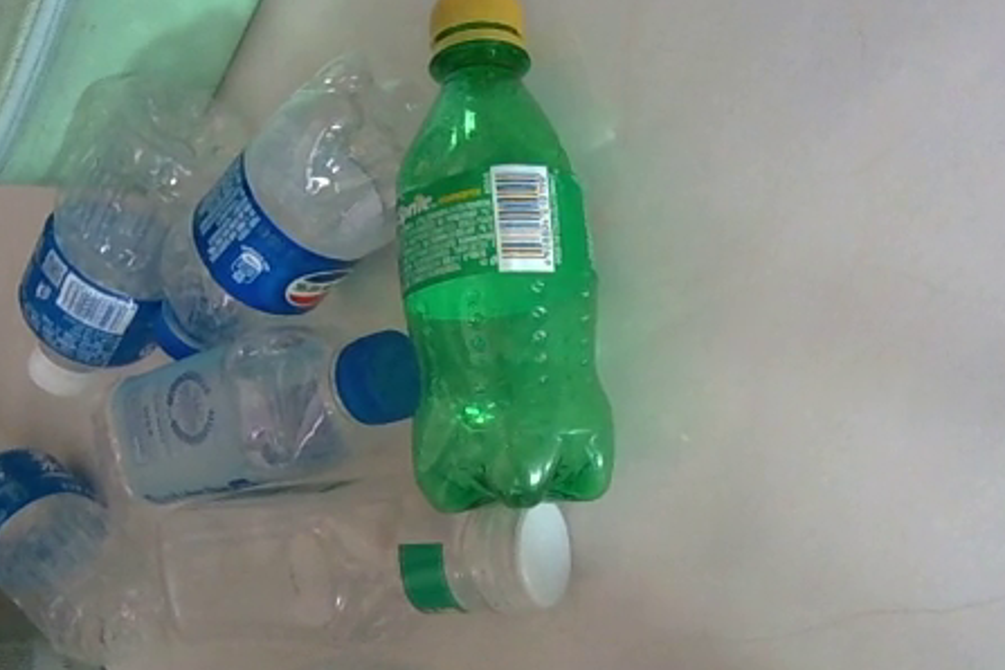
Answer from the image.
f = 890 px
As for the table at (873, 356) and the blue-labelled bottle at (255, 243), the farther away is the blue-labelled bottle.
To fit around the blue-labelled bottle at (255, 243), the fingers should spread 2.1 inches.
The blue-labelled bottle at (255, 243) and the table at (873, 356) sit about 8.1 inches from each other.
